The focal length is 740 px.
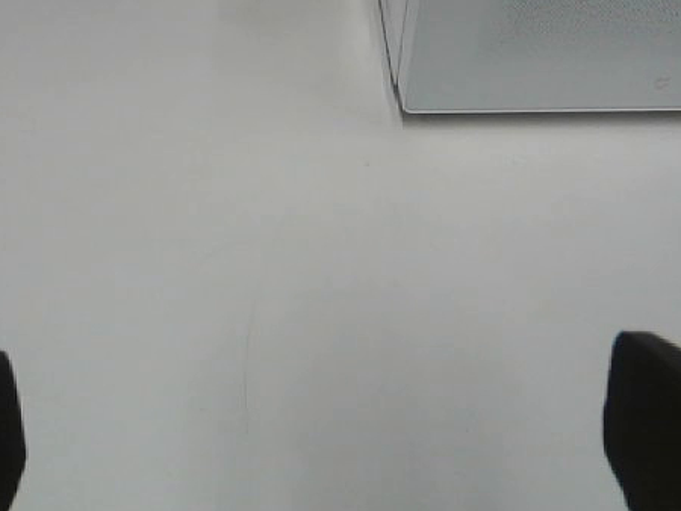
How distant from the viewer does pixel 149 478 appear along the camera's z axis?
0.382 metres

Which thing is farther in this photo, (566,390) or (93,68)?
(93,68)

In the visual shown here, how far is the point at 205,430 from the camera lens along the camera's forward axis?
1.306ft

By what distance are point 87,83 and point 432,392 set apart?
0.356 meters

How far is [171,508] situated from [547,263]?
10.37 inches

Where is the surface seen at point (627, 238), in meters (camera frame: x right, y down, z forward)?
(0.184, -0.012, 0.493)

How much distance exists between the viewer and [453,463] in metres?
0.394

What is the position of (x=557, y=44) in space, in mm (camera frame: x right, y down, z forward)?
(146, -142, 501)

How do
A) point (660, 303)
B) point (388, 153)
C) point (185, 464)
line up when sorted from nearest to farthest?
point (185, 464) → point (660, 303) → point (388, 153)

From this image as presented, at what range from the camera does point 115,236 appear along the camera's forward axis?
476mm

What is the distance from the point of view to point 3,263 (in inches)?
18.06

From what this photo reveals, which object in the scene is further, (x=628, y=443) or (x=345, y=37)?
(x=345, y=37)

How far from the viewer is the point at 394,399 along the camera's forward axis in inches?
16.33

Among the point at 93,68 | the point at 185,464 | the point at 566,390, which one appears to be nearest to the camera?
the point at 185,464

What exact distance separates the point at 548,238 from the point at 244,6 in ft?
1.105

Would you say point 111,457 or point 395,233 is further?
point 395,233

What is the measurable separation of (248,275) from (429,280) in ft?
0.365

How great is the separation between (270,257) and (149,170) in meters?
0.116

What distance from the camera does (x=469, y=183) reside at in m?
0.517

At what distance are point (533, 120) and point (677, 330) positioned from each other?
18.7 cm

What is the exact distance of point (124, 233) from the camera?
477 millimetres

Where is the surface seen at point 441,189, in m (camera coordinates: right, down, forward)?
(0.069, -0.045, 0.514)

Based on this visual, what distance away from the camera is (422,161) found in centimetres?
53.1
